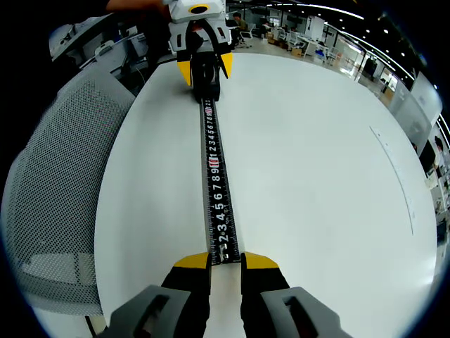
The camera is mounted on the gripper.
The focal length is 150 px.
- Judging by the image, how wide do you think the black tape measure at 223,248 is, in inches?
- 0.9 in.
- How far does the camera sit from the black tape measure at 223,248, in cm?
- 11.8 cm.
